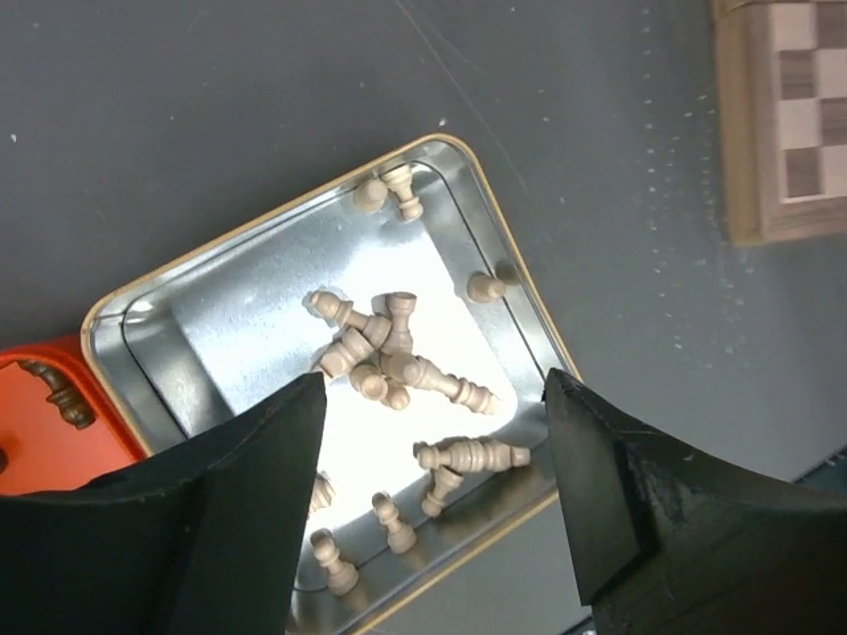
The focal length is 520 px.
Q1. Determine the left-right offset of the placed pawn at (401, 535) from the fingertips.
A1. Left: 1.6 centimeters

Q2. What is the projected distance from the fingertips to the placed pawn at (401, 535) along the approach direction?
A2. 0.7 centimeters

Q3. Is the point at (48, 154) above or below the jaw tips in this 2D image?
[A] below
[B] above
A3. [B]

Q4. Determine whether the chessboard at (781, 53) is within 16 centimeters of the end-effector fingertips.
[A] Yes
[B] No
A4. [B]

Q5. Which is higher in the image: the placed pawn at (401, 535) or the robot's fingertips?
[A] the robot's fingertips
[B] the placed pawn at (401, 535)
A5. [A]

